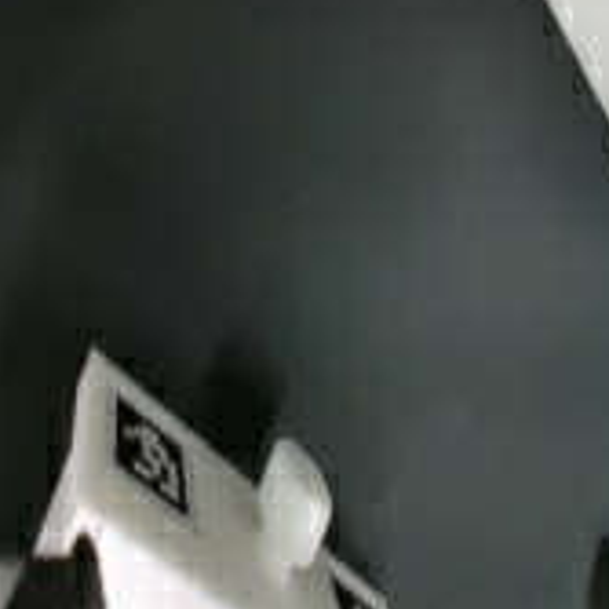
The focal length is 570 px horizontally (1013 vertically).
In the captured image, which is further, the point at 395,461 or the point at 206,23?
the point at 395,461

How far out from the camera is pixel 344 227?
0.169 metres

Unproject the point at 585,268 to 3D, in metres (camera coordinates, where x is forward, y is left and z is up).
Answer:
(0.196, -0.096, 0.007)

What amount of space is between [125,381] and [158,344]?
10 millimetres

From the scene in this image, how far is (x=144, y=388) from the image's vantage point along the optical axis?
0.162 m

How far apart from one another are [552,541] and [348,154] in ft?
0.404

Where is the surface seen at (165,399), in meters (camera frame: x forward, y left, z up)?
(0.165, 0.039, -0.015)

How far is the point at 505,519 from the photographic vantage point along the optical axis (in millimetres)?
210

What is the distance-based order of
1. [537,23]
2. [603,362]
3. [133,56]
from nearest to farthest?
1. [133,56]
2. [537,23]
3. [603,362]

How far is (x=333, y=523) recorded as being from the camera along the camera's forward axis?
0.190 metres

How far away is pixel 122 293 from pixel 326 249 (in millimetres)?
57

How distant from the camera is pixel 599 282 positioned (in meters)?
0.199

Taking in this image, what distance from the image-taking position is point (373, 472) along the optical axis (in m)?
0.190

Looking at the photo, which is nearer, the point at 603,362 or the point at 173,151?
the point at 173,151

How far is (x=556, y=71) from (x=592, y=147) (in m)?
0.022

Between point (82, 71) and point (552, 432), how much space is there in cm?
16.8

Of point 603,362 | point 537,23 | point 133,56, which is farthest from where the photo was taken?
point 603,362

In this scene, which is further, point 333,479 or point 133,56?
point 333,479

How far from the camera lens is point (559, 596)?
8.89 inches

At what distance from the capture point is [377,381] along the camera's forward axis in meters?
0.183

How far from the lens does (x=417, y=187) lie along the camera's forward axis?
0.566ft

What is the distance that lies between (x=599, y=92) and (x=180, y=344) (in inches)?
5.35

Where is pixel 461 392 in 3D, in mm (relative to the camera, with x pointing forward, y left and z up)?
(193, -53, -17)
